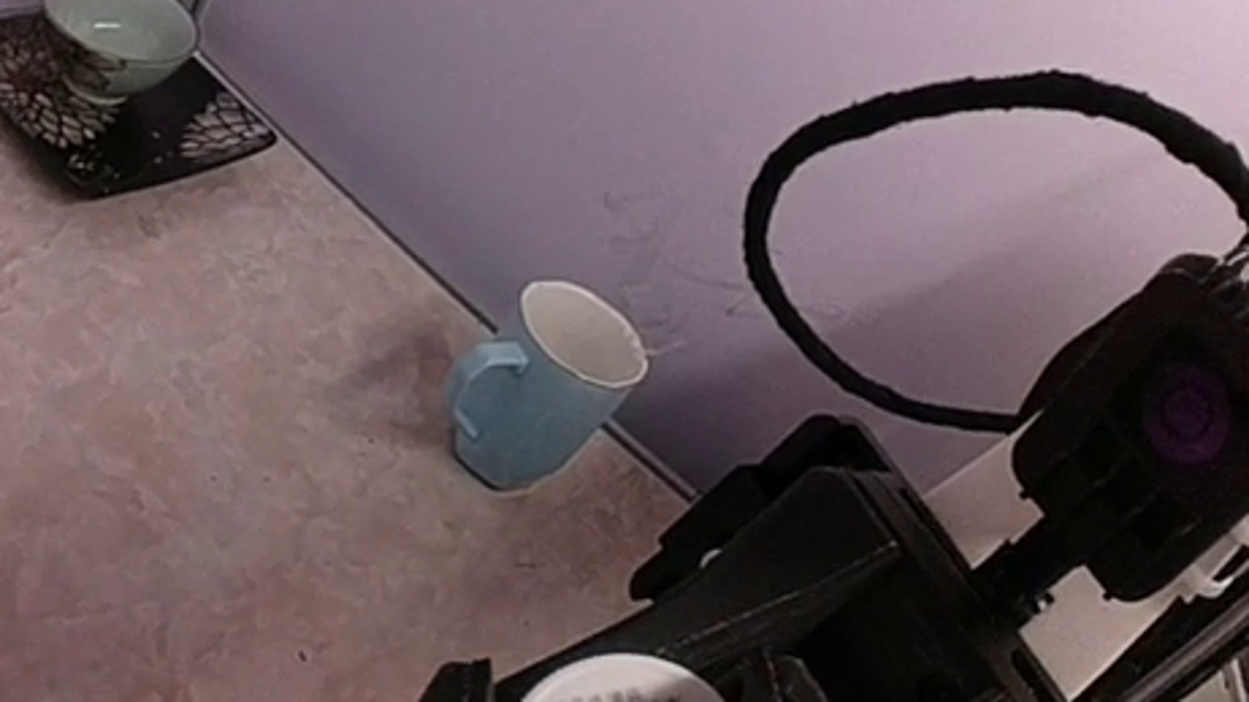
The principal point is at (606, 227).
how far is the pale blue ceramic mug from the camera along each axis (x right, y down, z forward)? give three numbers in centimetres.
[-4.2, 9.0, 50.9]

